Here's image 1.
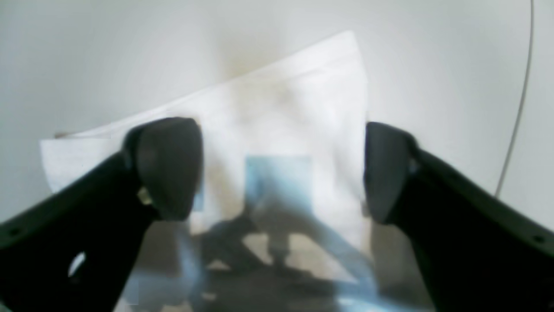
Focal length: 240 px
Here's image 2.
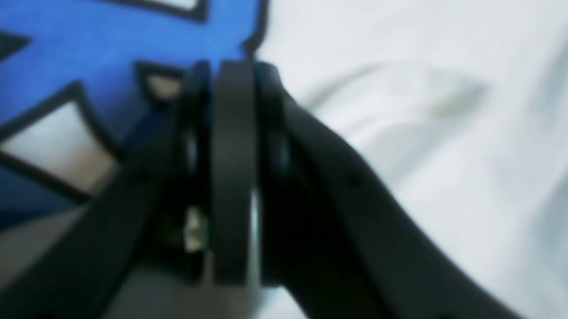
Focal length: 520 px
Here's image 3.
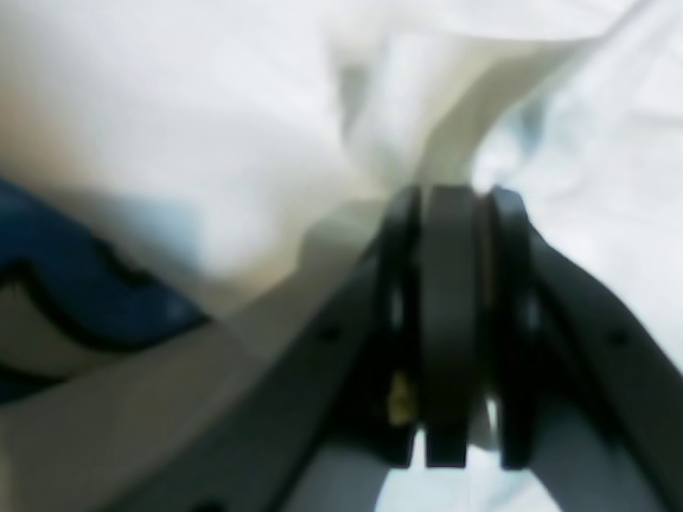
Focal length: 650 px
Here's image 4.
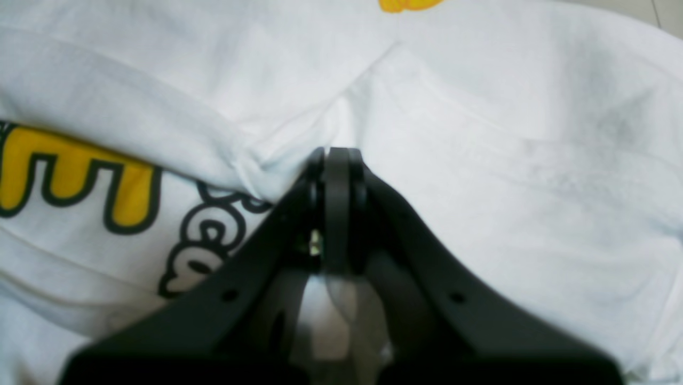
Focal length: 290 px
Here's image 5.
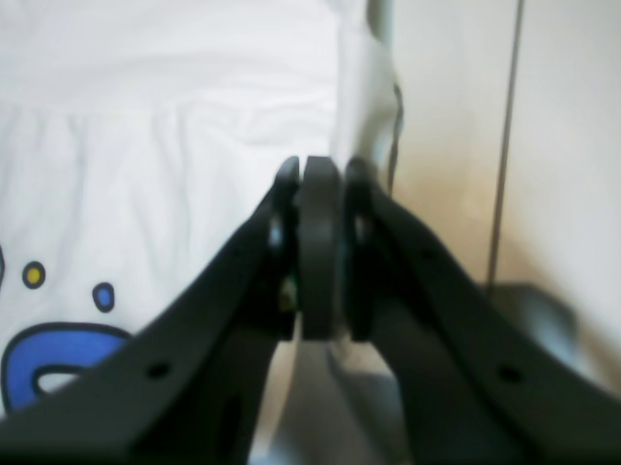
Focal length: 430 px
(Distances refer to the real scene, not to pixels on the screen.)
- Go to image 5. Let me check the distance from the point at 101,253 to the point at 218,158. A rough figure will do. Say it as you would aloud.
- six centimetres
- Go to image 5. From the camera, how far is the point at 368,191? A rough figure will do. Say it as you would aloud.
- ten centimetres
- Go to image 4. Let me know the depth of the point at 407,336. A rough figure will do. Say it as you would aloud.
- seven centimetres
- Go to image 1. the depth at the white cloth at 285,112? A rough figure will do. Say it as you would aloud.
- twelve centimetres
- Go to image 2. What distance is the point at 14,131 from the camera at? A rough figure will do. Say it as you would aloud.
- twelve centimetres
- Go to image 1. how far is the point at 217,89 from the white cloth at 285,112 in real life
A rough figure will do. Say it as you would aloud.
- four centimetres
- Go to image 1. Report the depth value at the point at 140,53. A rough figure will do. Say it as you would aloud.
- thirteen centimetres
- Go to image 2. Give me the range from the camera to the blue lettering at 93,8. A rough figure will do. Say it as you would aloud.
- thirteen centimetres
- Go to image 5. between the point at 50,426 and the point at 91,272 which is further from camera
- the point at 91,272
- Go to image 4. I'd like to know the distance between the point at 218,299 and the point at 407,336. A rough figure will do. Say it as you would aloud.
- four centimetres
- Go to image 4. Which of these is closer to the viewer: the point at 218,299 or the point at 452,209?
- the point at 218,299
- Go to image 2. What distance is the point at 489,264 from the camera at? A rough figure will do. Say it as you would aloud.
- seventeen centimetres
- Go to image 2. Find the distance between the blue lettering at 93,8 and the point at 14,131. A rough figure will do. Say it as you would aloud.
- four centimetres
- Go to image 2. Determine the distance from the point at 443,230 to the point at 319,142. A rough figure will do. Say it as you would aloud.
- nine centimetres
